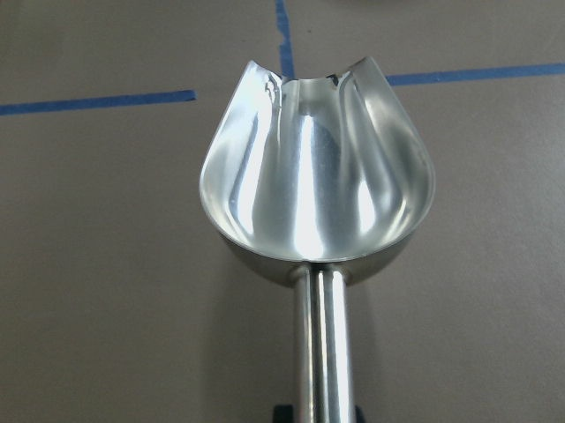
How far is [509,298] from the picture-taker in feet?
0.799

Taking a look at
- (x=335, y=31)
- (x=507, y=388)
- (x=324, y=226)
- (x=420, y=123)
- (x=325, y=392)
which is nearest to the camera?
(x=325, y=392)

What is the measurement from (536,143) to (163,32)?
11.88 inches

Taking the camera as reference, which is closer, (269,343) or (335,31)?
(269,343)

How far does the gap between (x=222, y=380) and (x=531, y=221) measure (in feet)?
0.710

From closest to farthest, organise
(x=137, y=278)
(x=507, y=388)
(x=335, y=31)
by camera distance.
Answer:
(x=507, y=388) < (x=137, y=278) < (x=335, y=31)

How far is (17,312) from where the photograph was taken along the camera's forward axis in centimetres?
24.9

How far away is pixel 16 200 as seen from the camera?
0.921 ft

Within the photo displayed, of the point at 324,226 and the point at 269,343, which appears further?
the point at 269,343

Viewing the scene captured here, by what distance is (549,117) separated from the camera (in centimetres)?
29.5

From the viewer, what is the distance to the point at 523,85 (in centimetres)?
30.8

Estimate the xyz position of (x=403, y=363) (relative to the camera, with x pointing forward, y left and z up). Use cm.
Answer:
(23.0, -6.7, -8.7)

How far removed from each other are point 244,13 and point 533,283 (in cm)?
30.0

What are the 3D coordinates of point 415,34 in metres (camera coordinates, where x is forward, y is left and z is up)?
(0.332, -0.107, 0.143)

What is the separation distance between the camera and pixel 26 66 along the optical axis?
0.331m

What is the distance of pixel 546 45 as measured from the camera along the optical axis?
1.061 feet

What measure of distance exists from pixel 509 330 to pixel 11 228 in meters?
0.321

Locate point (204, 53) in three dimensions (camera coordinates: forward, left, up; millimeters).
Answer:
(331, 64, 127)

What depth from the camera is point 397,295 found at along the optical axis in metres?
0.246

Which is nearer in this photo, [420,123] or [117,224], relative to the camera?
[117,224]

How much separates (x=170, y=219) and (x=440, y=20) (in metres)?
0.270

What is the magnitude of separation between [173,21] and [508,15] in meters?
0.281

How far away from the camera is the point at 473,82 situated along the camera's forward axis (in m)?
0.310
